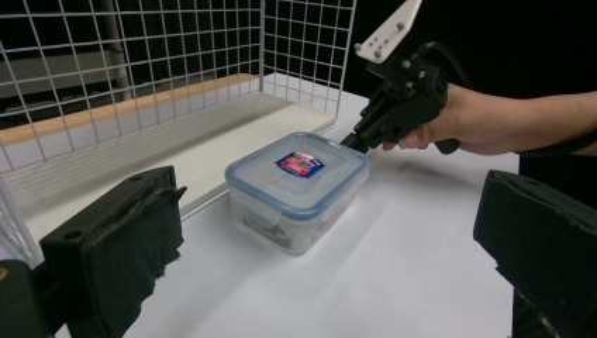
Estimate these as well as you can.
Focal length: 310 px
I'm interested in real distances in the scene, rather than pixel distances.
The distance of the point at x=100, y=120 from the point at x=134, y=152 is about 110 millimeters.
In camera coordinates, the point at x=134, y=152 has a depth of 332 millimeters.
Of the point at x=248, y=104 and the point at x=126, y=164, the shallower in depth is the point at x=126, y=164.
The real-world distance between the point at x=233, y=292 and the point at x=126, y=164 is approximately 186 millimeters.
